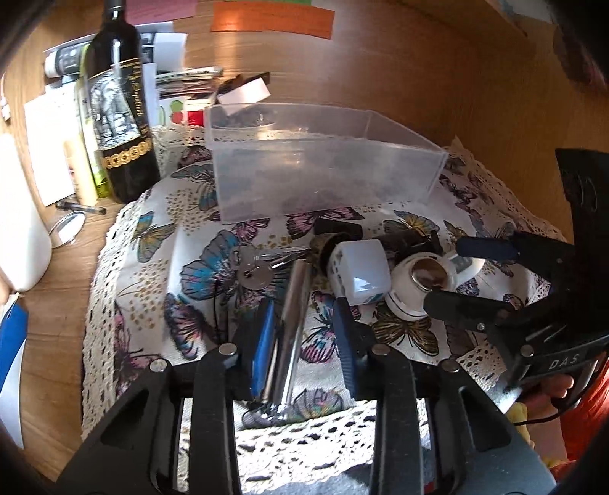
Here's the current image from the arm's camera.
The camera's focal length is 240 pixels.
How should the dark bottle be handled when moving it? Grip it firmly around the body and keep it upright, as it looks like glass and could break if it tips over.
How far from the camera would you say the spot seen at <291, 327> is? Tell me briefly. I'd estimate 0.124 metres.
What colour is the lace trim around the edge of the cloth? The lace trim is white.
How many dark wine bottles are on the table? Just one
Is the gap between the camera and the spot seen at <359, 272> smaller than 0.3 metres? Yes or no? yes
